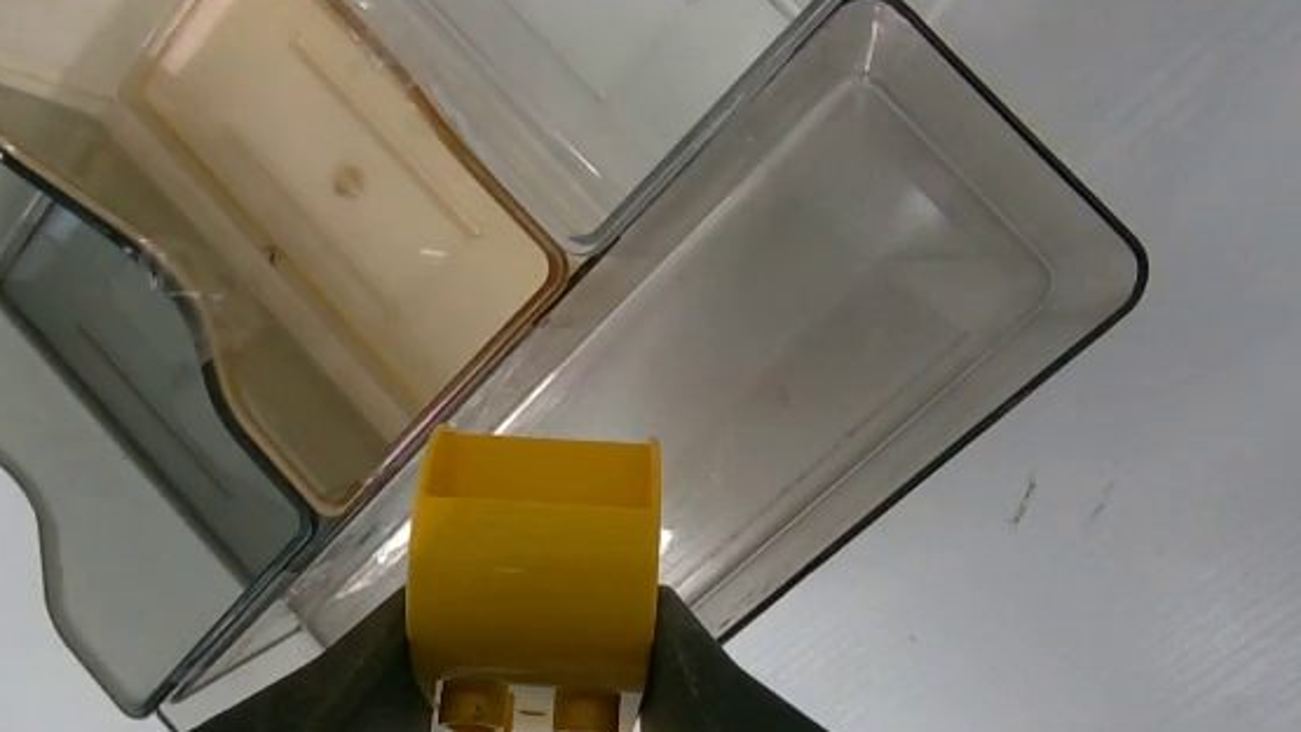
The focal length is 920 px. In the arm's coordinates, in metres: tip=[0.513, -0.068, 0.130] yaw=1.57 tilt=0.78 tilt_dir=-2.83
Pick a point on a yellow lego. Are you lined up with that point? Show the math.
Yellow lego: pixel (533, 550)
Where the gripper would land if lowered vertically: (535, 608)
Error right in the picture ≈ 0.008 m
Error up in the picture ≈ 0.015 m
Picture right, in the arm's axes = (cos(yaw), sin(yaw)) = (cos(1.57), sin(1.57)) = (0.001, 1.000)
Picture up, in the arm's axes = (-sin(yaw), cos(yaw)) = (-1.000, 0.001)
Move = error right * picture right + error up * picture up = 0.008 * (0.001, 1.000) + 0.015 * (-1.000, 0.001) = (-0.015, 0.008) m
Target = tip + move = (0.513, -0.068) + (-0.015, 0.008) = (0.498, -0.060) m
Length of the move = sqrt((-0.015)^2 + 0.008^2) = 0.017 m
Lined up (within 0.02 m)? 0.017 < 0.02, so yes
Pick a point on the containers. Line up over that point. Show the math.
Containers: pixel (868, 287)
Where the gripper would land if lowered vertically: (535, 608)
Error right in the picture ≈ 0.049 m
Error up in the picture ≈ 0.059 m
Picture right, in the arm's axes = (cos(yaw), sin(yaw)) = (cos(1.57), sin(1.57)) = (0.001, 1.000)
Picture up, in the arm's axes = (-sin(yaw), cos(yaw)) = (-1.000, 0.001)
Move = error right * picture right + error up * picture up = 0.049 * (0.001, 1.000) + 0.059 * (-1.000, 0.001) = (-0.059, 0.049) m
Target = tip + move = (0.513, -0.068) + (-0.059, 0.049) = (0.454, -0.019) m
Length of the move = sqrt((-0.059)^2 + 0.049^2) = 0.077 m
Already lined up (within 0.02 m)? 0.077 >= 0.02, so no
